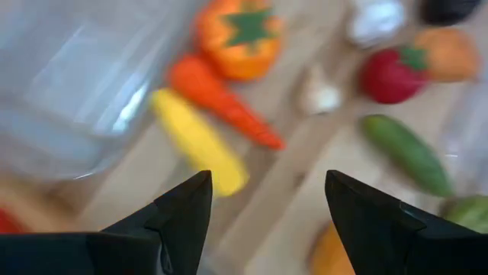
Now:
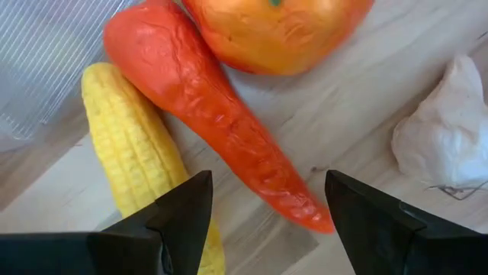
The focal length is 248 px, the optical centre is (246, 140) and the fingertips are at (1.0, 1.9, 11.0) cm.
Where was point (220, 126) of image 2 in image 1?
[229, 109]
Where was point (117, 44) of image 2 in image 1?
[177, 78]
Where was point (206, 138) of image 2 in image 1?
[222, 116]
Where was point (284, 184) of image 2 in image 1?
[260, 128]
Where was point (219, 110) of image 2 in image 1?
[227, 102]
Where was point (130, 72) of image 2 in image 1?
[184, 91]
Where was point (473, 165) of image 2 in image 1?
[324, 101]
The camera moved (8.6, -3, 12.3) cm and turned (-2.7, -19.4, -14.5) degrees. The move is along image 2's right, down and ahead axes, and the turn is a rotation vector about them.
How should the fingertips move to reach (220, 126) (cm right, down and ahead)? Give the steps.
Same point in image 1: (229, 109)
Lens distortion: small
Without the rotation = (229, 109) rotated by (2.7, 19.4, 14.5) degrees = (324, 103)
Parallax in x = 324 - 220 = 104 px
Pixels from centre = 324 - 246 = 78 px
Depth = (focal length · move right - pixels from centre · move ahead) / parallax = (248 · 8.6 - 78 · 12.3) / 104 = (2132.8 - 959.4) / 104 = 1173.4 / 104 = 11.3 cm
Right of the camera = (x - centre x) · depth / focal length = (220 - 246) · 11.3 / 248 = -1.2 cm
Down from the camera = (y - centre y) · depth / focal length = (126 - 140) · 11.3 / 248 = -0.6 cm
Offset = (right, down, depth) - fingertips = (-1.2, -0.6, 11.3) - (1.0, 1.9, 11.0) = (-2.2, -2.5, 0.3) cm
Would closing now pinch that exact spot? no
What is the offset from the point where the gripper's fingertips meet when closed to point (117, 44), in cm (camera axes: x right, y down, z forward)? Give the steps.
Same point in image 1: (177, 78)
Lens distortion: small
Without the rotation = (177, 78) rotated by (2.7, 19.4, 14.5) degrees = (280, 62)
Parallax in x = 280 - 117 = 163 px
Pixels from centre = 280 - 246 = 34 px
Depth = (focal length · move right - pixels from centre · move ahead) / parallax = (248 · 8.6 - 34 · 12.3) / 163 = (2132.8 - 418.2) / 163 = 1714.6 / 163 = 10.5 cm
Right of the camera = (x - centre x) · depth / focal length = (117 - 246) · 10.5 / 248 = -5.5 cm
Down from the camera = (y - centre y) · depth / focal length = (44 - 140) · 10.5 / 248 = -4.1 cm
Offset = (right, down, depth) - fingertips = (-5.5, -4.1, 10.5) - (1.0, 1.9, 11.0) = (-6.5, -6.0, -0.5) cm
Would closing now pinch that exact spot? no
